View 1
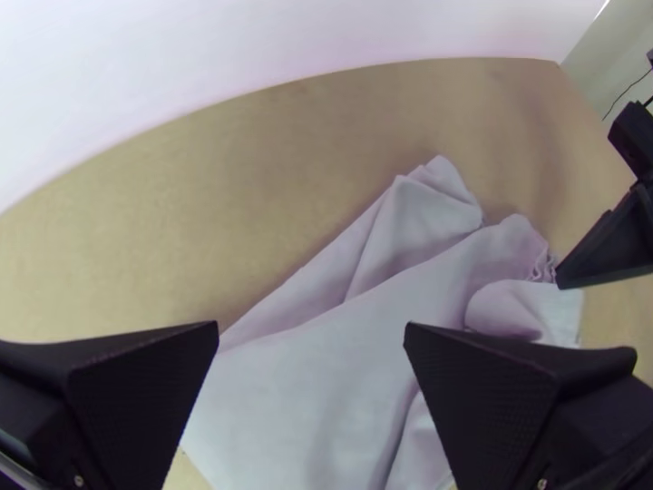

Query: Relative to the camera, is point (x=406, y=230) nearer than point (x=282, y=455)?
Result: no
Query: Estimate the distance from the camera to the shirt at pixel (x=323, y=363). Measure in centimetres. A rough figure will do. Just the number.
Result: 19
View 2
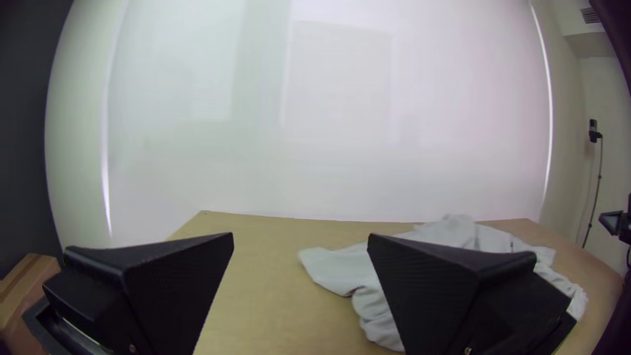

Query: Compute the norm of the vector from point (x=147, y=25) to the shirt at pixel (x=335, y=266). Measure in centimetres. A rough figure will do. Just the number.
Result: 85
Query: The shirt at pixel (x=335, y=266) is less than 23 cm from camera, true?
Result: no
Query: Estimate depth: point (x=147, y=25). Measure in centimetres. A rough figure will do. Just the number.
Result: 47
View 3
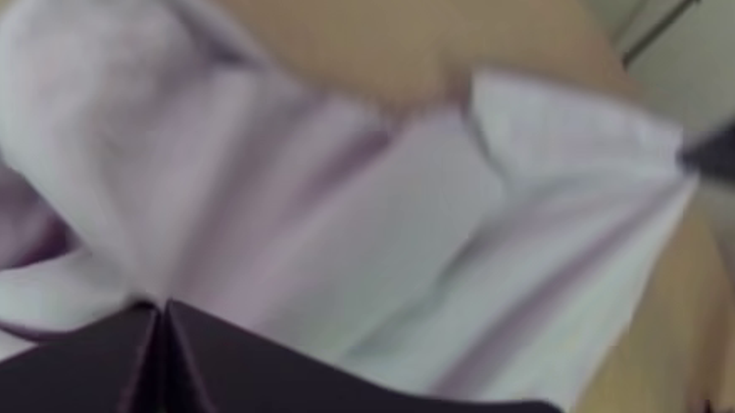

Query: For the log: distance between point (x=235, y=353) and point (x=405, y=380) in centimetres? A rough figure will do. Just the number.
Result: 29
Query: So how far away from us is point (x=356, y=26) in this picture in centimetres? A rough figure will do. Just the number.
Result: 48
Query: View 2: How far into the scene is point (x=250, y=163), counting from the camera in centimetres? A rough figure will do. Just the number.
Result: 56
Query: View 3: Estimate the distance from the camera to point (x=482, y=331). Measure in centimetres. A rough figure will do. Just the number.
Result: 38
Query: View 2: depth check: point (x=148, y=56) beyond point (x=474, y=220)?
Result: no
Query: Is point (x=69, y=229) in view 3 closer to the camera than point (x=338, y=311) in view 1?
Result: no
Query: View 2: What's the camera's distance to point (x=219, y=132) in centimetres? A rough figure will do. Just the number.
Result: 54
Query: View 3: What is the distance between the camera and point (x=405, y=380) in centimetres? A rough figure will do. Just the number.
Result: 34
